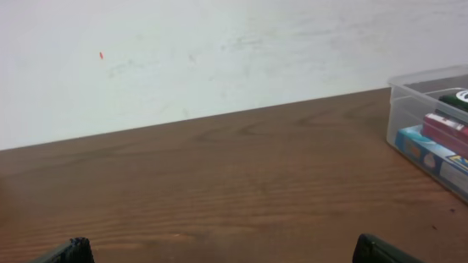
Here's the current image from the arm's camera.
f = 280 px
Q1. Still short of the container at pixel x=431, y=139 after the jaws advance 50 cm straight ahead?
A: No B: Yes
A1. A: No

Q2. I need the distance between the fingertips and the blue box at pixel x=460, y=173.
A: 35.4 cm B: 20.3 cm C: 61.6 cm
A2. A: 35.4 cm

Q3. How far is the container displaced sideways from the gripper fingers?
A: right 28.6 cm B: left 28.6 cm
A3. A: right 28.6 cm

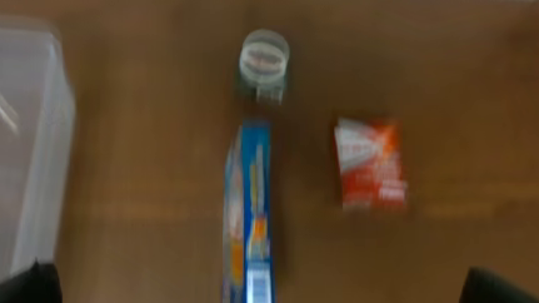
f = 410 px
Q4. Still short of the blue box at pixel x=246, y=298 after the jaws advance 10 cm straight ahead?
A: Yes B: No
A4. A: Yes

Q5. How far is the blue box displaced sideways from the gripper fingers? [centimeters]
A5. Left 1.0 cm.

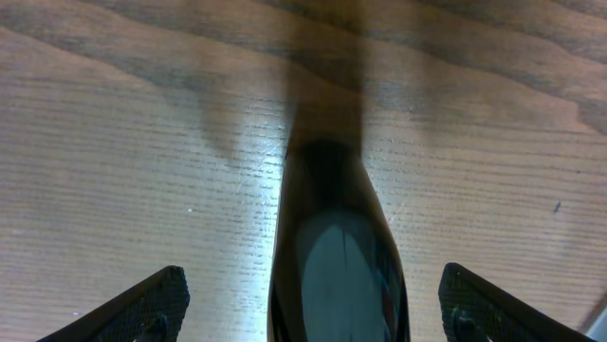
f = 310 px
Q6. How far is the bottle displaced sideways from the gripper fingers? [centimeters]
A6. Right 0.8 cm.

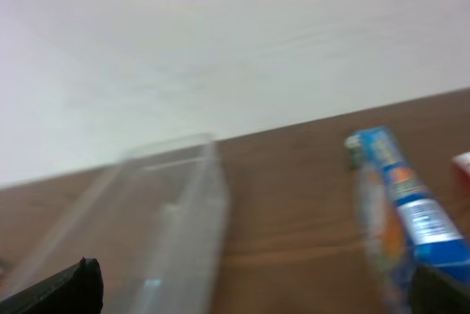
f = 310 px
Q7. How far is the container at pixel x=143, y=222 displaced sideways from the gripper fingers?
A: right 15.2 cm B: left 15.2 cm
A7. B: left 15.2 cm

